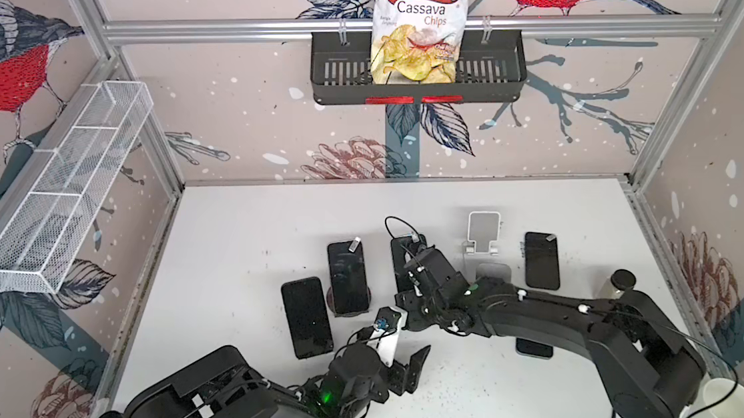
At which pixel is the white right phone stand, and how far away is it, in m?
(482, 233), 1.021 m
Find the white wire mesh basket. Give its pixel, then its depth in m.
(39, 241), 0.719 m
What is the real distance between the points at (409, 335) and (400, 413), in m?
0.15
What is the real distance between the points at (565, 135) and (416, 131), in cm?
36.9
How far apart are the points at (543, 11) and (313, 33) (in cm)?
45.5
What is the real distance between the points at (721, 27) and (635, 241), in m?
0.47
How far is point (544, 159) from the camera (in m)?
1.23
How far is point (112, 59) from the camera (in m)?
0.96
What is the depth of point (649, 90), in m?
1.08
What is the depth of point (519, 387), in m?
0.89
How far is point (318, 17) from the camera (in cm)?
96.6
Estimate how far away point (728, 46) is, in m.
0.96
